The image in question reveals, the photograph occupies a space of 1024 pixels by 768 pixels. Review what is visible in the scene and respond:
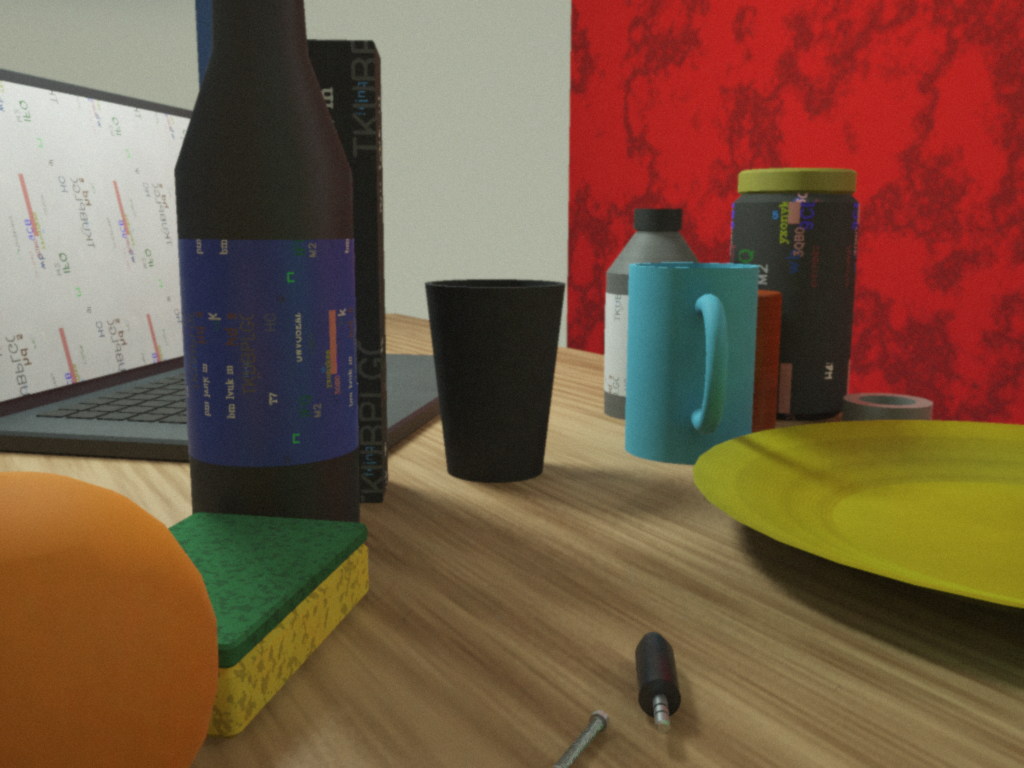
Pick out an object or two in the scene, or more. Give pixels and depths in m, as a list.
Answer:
- laptop [107,280]: 0.653 m
- bolt [584,739]: 0.221 m

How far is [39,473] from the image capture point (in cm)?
18.5

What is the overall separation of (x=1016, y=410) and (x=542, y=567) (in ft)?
2.201

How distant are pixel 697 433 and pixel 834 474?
73mm

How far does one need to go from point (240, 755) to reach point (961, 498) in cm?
32.4

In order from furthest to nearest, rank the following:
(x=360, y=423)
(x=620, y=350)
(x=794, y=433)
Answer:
(x=620, y=350) > (x=794, y=433) > (x=360, y=423)

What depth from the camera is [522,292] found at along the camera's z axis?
0.429 m

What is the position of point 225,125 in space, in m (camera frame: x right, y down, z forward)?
(-0.092, -0.083, 0.308)

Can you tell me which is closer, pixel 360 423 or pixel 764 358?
pixel 360 423

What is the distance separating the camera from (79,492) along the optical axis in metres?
0.175

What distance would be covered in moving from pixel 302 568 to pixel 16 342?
37.7 centimetres

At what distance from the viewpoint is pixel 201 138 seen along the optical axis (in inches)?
12.22

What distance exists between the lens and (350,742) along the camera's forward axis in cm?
22.6

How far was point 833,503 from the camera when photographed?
40.5 cm

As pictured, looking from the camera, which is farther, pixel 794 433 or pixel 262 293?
pixel 794 433

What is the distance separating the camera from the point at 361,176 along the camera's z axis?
39.4 cm

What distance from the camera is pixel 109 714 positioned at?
153 mm

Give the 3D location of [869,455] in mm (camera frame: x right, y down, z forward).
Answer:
(171, 34, 459)
